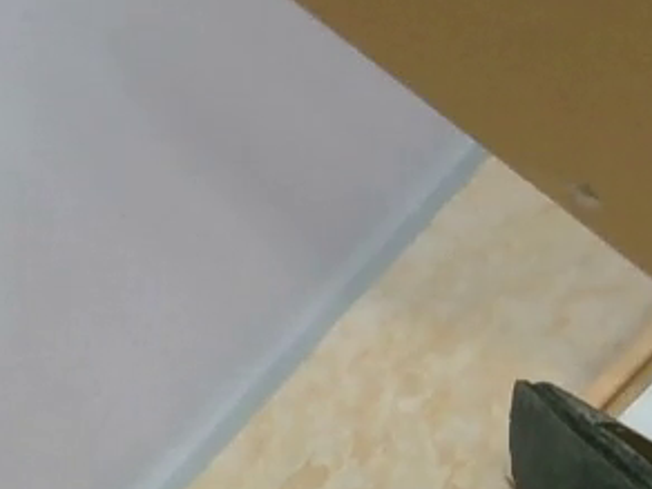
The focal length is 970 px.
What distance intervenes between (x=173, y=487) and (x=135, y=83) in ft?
1.014

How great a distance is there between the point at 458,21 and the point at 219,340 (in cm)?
42.3

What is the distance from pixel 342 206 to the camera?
0.790 meters

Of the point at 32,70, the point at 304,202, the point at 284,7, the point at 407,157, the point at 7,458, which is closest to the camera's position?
the point at 32,70

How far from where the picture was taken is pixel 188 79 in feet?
2.161

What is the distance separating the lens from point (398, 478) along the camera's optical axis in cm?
65.9

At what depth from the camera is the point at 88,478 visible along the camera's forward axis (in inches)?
27.46

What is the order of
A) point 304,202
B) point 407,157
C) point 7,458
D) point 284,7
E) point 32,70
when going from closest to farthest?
point 32,70 < point 7,458 < point 284,7 < point 304,202 < point 407,157

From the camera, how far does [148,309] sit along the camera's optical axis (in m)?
0.690

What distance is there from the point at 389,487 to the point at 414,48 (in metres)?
0.356

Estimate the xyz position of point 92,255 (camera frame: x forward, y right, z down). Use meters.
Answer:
(0.645, -0.160, 0.008)

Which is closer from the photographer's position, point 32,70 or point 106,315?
point 32,70

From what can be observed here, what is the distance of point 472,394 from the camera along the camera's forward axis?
686 millimetres

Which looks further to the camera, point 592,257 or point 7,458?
point 592,257

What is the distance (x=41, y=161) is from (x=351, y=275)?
29.8 cm

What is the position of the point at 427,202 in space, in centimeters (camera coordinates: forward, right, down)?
(83.7, 8.4, -3.5)

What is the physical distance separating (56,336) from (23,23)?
21.0 centimetres

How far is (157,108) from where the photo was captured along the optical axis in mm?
648

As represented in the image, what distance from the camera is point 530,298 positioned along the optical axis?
72.3cm

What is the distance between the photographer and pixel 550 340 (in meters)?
0.691

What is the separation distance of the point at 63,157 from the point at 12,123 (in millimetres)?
43

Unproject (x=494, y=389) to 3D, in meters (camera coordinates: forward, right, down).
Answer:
(0.680, 0.115, 0.101)

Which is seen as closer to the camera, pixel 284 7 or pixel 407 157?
pixel 284 7
